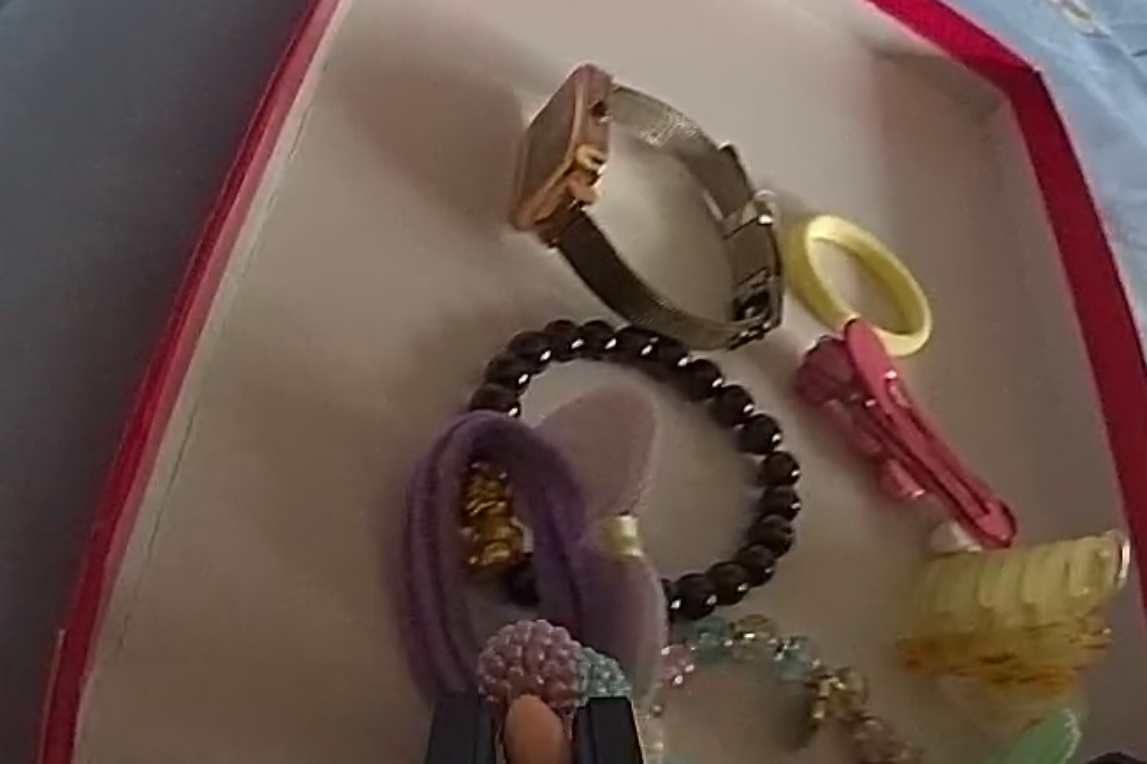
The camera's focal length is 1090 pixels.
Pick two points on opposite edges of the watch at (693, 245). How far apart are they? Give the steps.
True size ~ 6.2 cm
Opposite edges: (535, 121), (780, 314)
Size in pixels = sqrt((780 - 535)**2 + (314 - 121)**2) = 312 px
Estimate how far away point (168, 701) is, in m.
0.13
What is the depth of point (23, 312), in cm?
15.0
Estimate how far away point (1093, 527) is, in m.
0.24
